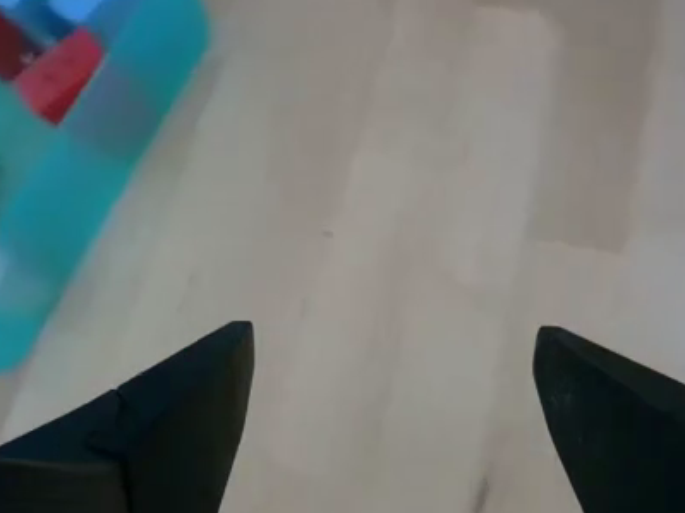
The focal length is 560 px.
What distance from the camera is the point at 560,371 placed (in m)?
0.095

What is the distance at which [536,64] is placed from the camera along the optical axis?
0.979 ft

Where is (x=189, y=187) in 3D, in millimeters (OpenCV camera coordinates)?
(-85, -38, 310)

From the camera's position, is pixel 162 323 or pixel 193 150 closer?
pixel 162 323

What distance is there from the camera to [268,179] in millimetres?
303

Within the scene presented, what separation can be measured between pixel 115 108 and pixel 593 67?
0.819 feet

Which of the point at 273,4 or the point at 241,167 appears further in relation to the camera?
the point at 273,4

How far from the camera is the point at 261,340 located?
0.278 m

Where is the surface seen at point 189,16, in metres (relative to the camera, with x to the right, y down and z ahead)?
(-0.085, -0.133, 0.305)

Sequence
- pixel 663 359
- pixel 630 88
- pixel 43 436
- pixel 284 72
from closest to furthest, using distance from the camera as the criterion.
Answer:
pixel 43 436 → pixel 663 359 → pixel 630 88 → pixel 284 72

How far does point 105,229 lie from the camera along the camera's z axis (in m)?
0.310

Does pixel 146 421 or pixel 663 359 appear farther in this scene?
pixel 663 359

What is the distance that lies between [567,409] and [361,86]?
25.1cm

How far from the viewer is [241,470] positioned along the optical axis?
26.2 cm

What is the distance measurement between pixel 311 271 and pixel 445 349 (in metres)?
0.077

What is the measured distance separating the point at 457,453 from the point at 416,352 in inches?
1.90

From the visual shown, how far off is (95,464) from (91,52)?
27.1 cm

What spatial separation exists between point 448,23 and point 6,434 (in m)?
0.326

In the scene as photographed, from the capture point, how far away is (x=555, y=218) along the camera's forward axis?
0.273 m

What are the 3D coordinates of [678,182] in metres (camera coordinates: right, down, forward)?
(0.163, -0.036, 0.268)

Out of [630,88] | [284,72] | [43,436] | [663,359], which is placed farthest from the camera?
[284,72]

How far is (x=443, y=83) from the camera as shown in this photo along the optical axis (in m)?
0.304

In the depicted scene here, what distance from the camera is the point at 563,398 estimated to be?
94 mm
